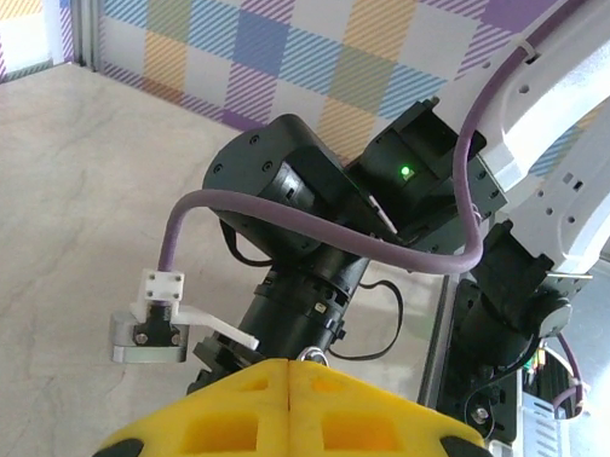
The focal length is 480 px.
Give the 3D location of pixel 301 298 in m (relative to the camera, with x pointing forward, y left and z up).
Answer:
(0.284, 0.002, -0.041)

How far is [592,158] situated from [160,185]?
1.540 feet

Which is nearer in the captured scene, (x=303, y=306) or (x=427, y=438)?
(x=427, y=438)

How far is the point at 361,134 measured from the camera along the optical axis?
78.2 cm

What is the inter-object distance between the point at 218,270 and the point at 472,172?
312 millimetres

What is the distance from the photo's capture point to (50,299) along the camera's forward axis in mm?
429

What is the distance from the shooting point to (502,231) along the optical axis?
0.434m

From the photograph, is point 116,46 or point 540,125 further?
point 116,46

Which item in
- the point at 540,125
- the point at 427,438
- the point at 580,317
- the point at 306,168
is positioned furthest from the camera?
the point at 580,317

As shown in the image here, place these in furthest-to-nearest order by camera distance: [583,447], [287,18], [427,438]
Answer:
1. [287,18]
2. [583,447]
3. [427,438]

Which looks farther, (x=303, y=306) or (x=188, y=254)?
(x=188, y=254)

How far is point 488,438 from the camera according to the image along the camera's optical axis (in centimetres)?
43.0

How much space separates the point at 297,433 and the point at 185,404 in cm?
1.9

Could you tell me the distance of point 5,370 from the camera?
368mm

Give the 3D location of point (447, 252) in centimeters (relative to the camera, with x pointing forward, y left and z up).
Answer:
(29.0, -8.5, -1.4)

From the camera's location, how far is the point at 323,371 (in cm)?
8.6

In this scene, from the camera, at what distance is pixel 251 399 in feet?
0.250

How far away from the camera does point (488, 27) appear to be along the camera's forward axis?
0.637 meters

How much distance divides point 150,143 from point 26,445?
1.443 ft

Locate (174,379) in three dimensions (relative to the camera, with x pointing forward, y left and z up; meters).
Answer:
(0.401, 0.110, -0.127)

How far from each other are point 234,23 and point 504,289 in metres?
0.590

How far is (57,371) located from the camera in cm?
37.9

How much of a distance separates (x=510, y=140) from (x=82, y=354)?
14.33 inches
